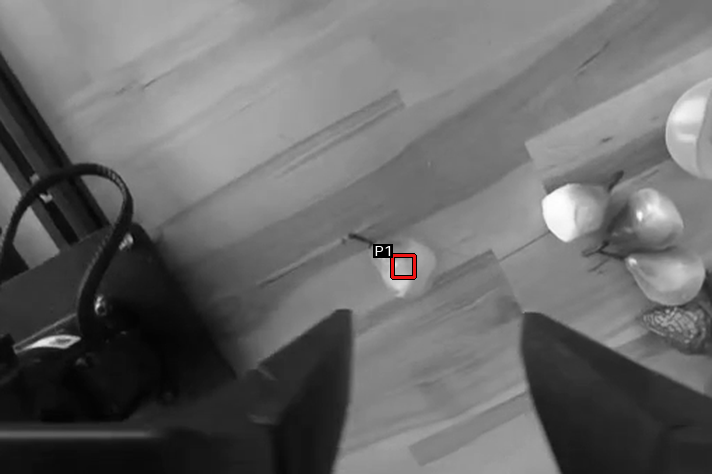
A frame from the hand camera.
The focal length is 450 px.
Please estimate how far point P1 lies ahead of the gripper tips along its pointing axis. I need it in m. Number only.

0.117

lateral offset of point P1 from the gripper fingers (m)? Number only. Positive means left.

+0.005

